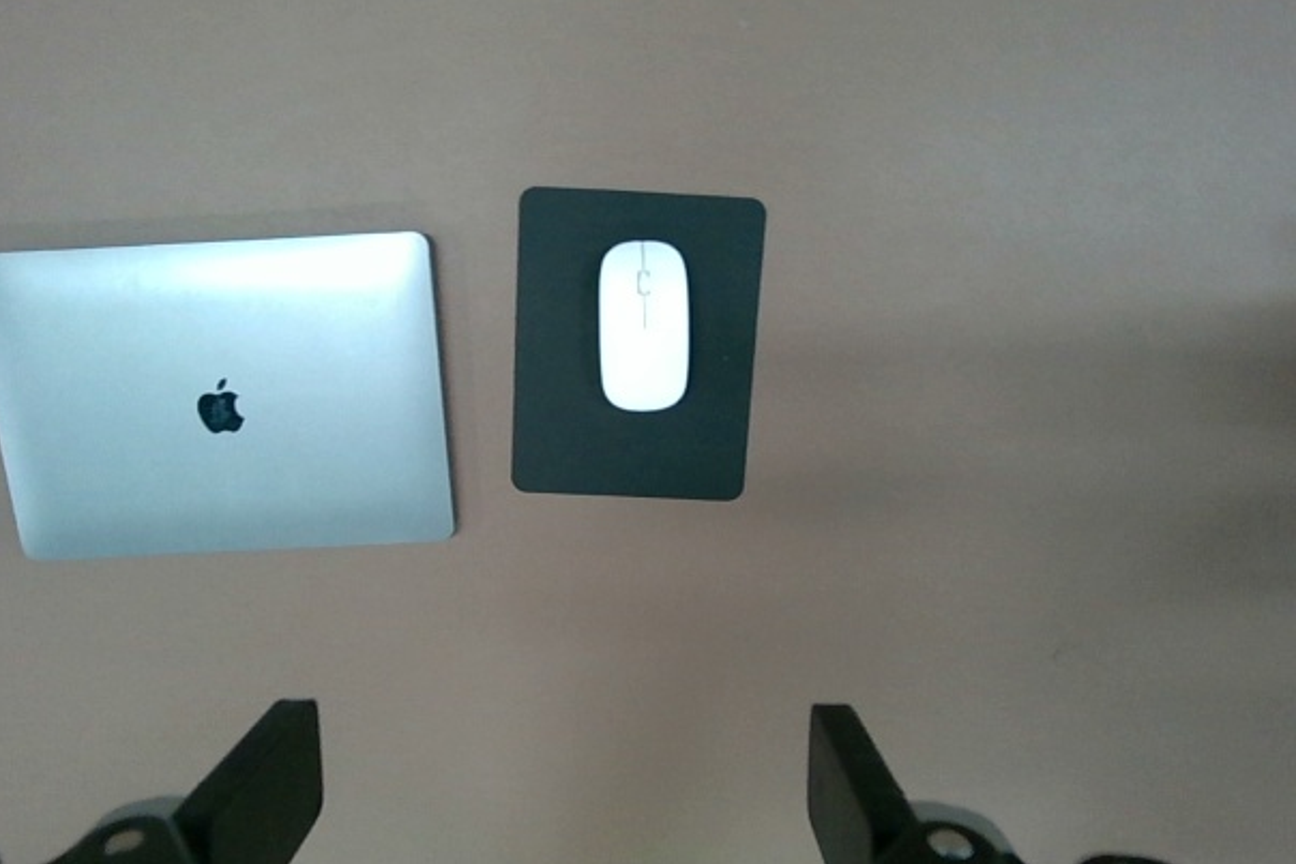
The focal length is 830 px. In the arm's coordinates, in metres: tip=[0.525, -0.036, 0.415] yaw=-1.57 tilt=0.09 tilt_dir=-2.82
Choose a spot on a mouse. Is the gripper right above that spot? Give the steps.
Mouse: at (644, 292)
Going straight down, the gripper lands at: (584, 417)
Error right in the picture ≈ 0.042 m
Error up in the picture ≈ 0.085 m
Picture right, in the arm's axes = (cos(yaw), sin(yaw)) = (cos(-1.57), sin(-1.57)) = (0.001, -1.000)
Picture up, in the arm's axes = (-sin(yaw), cos(yaw)) = (1.000, 0.001)
Move = error right × picture right + error up × picture up = 0.042 × (0.001, -1.000) + 0.085 × (1.000, 0.001) = (0.085, -0.042) m
Target = tip + move = (0.525, -0.036) + (0.085, -0.042) = (0.610, -0.078) m
Distance to move = √(0.085² + (-0.042)²) = 0.095 m
Lined up (within 0.02 m)? 0.095 ≥ 0.02, so no
